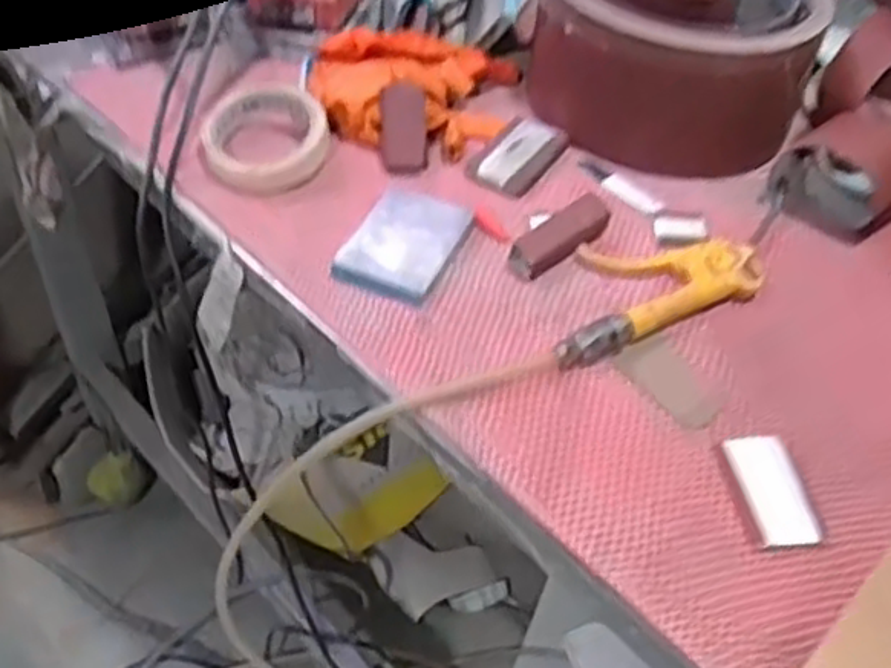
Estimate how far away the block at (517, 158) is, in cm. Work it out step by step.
Edges: (548, 125), (488, 188)
Actual size ≈ 6.8 cm
Apparent size = √((548 − 488)² + (188 − 125)²) = 87 px
Focal length ≈ 940 px
Distance = focal length × actual size ÷ apparent size = 940 × 6.8 ÷ 87 = 73.5 cm
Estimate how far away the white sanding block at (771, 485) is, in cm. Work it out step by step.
Edges: (747, 436), (797, 546)
Actual size ≈ 6.9 cm
Apparent size = √((797 − 747)² + (546 − 436)²) = 121 px
Distance = focal length × actual size ÷ apparent size = 940 × 6.9 ÷ 121 = 53.6 cm
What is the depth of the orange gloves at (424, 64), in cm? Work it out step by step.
Edges: (311, 67), (505, 123)
Actual size ≈ 16.3 cm
Apparent size = √((505 − 311)² + (123 − 67)²) = 202 px
Distance = focal length × actual size ÷ apparent size = 940 × 16.3 ÷ 202 = 75.9 cm
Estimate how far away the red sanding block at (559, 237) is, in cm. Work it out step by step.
Edges: (509, 267), (606, 204)
Actual size ≈ 8.1 cm
Apparent size = √((606 − 509)² + (267 − 204)²) = 116 px
Distance = focal length × actual size ÷ apparent size = 940 × 8.1 ÷ 116 = 65.6 cm
